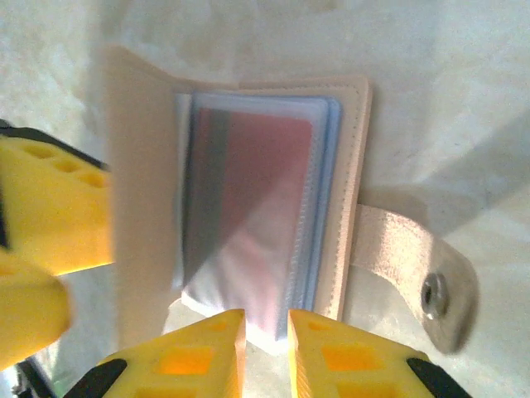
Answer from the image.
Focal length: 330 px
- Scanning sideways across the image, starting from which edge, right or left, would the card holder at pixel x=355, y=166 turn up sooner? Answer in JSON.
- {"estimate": "right"}
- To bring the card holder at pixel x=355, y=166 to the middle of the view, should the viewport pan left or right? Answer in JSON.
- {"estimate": "right"}
